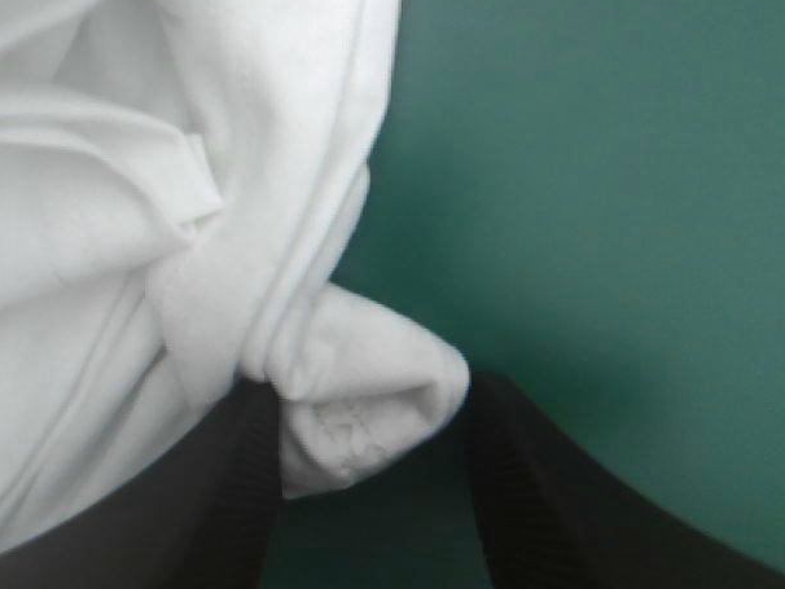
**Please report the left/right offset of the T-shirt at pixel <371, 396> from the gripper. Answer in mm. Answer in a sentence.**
I'd say 1 millimetre left.

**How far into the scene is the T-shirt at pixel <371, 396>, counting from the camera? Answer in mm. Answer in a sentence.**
Its depth is about 117 millimetres.

